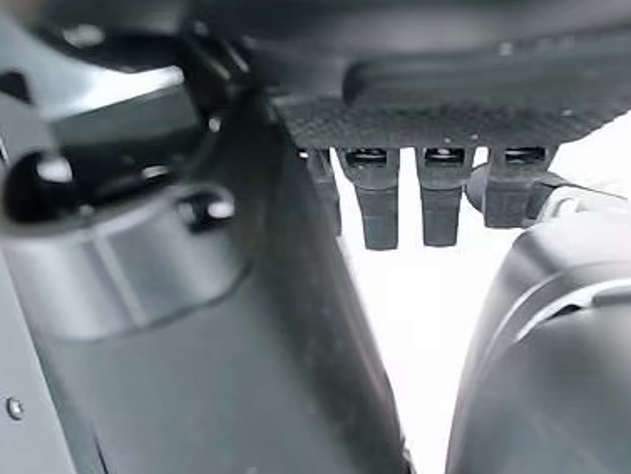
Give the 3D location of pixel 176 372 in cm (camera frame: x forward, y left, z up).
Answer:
(6.3, 1.7, -1.7)

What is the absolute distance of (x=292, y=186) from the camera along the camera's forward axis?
70mm

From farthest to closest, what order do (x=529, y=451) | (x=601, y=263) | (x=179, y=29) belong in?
(x=601, y=263) → (x=529, y=451) → (x=179, y=29)

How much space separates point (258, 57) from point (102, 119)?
0.018 meters

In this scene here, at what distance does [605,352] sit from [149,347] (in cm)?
7.6

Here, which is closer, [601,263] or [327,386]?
[327,386]

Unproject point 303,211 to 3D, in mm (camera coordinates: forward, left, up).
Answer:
(71, 1, 3)

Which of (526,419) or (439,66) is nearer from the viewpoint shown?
(439,66)

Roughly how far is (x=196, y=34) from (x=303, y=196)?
0.023m

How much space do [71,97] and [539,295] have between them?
0.303 ft

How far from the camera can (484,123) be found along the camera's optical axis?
0.249 ft

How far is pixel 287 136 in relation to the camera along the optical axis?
7.2 cm

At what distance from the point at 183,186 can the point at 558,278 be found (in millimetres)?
87

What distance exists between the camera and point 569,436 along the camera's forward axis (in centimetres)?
7.4

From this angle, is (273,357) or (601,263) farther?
(601,263)

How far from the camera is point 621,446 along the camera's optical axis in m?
0.067

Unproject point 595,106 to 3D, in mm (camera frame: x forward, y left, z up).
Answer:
(66, -37, 18)

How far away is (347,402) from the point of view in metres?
0.074

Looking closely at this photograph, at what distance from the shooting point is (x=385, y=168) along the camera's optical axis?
0.415ft

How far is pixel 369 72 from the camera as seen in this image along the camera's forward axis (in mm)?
62

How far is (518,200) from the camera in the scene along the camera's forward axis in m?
0.135

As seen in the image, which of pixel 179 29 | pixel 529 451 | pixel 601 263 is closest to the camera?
pixel 179 29
